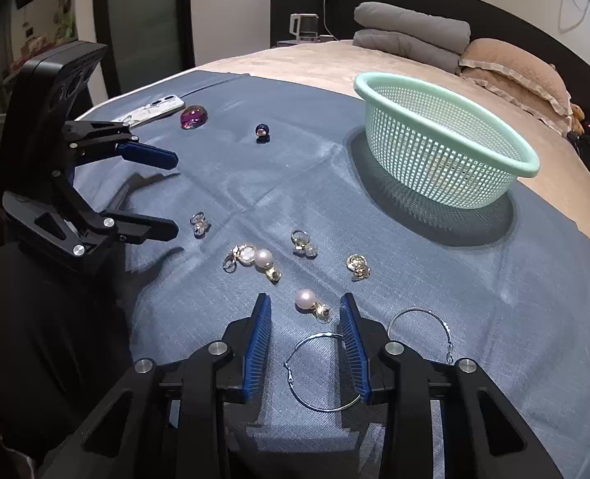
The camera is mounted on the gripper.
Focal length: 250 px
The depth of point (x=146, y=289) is 15.2 centimetres.
